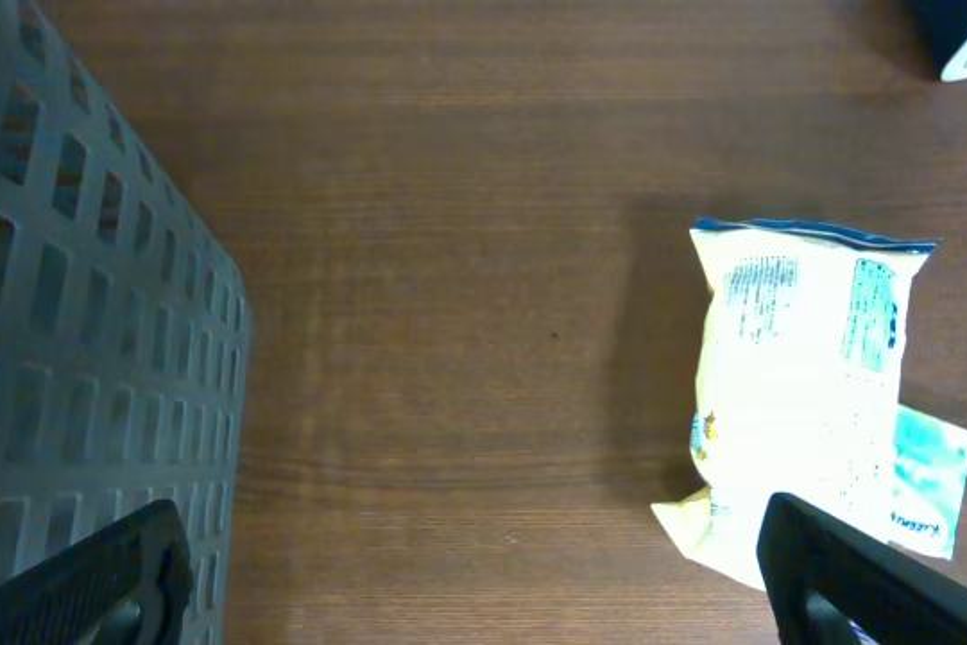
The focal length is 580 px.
* **remaining gripper advance to the grey perforated basket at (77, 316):** 9.5 centimetres
* **sideways offset of the grey perforated basket from fingertips:** 12.7 centimetres to the left
